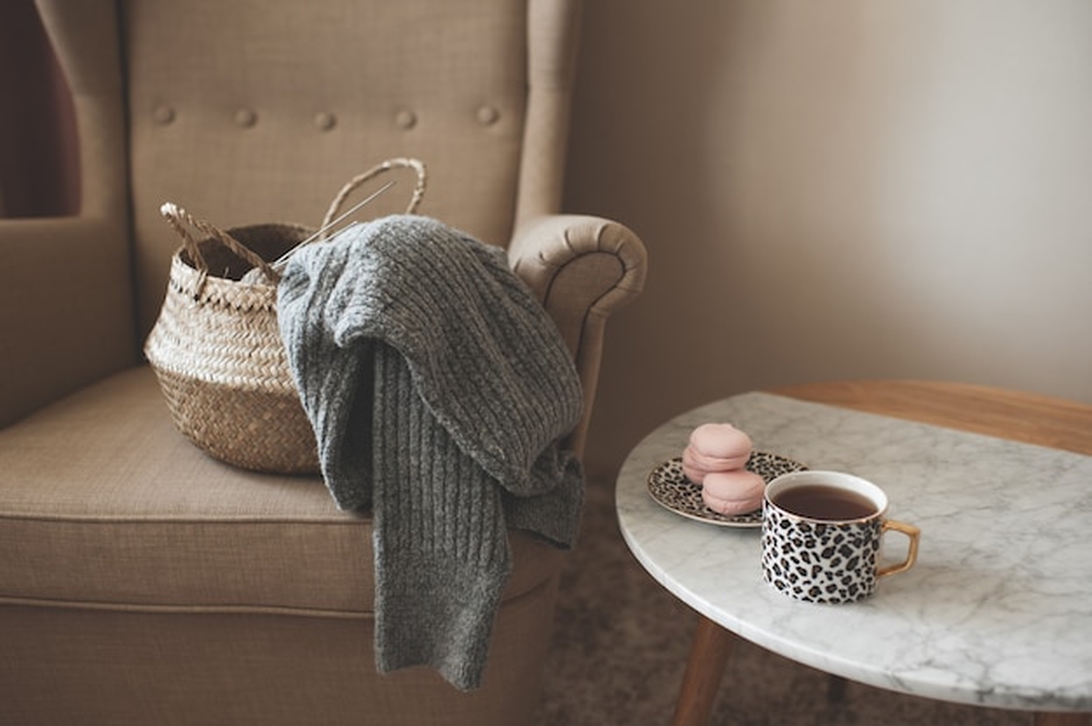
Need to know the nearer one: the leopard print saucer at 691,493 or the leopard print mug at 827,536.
the leopard print mug
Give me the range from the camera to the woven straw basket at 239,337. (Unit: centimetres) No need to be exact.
about 137 centimetres
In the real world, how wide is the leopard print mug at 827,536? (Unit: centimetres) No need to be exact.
about 10 centimetres
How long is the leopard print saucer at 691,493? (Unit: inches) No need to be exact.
about 5 inches
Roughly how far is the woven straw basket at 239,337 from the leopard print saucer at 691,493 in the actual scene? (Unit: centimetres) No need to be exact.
about 45 centimetres
